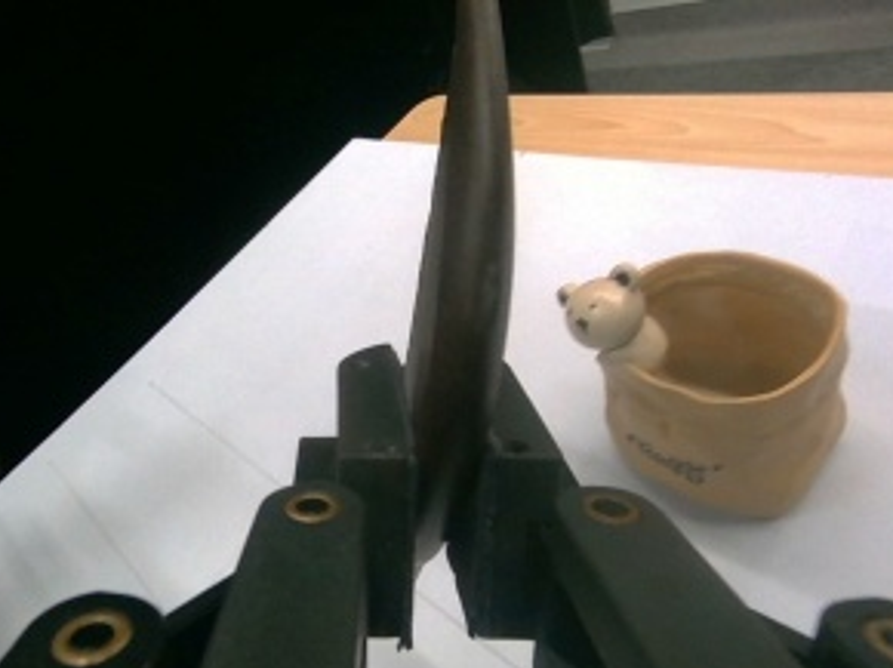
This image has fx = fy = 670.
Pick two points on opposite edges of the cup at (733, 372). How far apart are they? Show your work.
True size: about 9.1 cm
Endpoints: (683, 493), (779, 262)
Size in pixels = sqrt((779 - 683)^2 + (493 - 262)^2) = 250 px
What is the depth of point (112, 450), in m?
0.49
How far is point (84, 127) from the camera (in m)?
1.02
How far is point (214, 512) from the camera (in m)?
0.40
